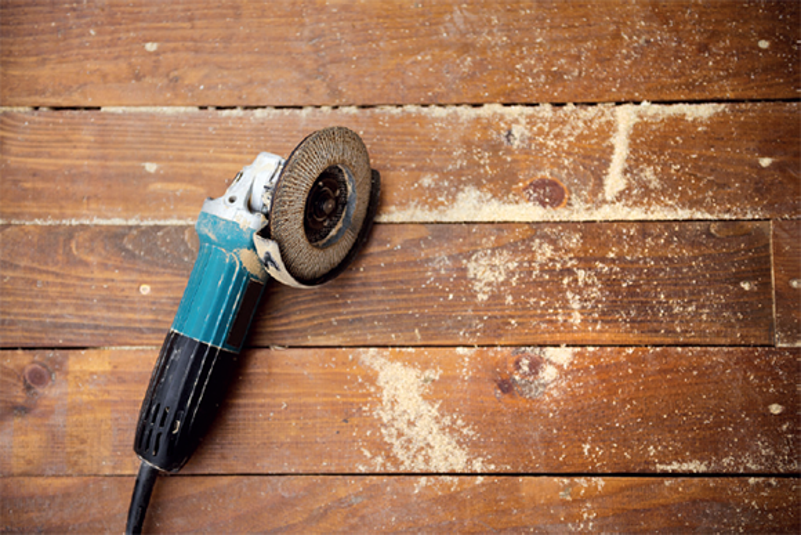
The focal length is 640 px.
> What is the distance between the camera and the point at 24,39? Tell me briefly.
59.1 cm from the camera.
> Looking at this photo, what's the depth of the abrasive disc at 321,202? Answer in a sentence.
The depth is 50.4 cm.
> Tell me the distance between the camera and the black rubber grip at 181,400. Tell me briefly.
50.3 cm or so.
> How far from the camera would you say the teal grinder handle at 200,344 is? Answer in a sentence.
I'd estimate 50.3 cm.
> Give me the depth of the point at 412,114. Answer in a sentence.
It's about 57.5 cm away.
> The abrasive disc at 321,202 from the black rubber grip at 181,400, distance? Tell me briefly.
Just about 19.1 cm.
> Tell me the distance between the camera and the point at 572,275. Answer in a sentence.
It's about 56.1 cm away.
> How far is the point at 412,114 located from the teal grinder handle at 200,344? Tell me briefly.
Around 27.0 cm.
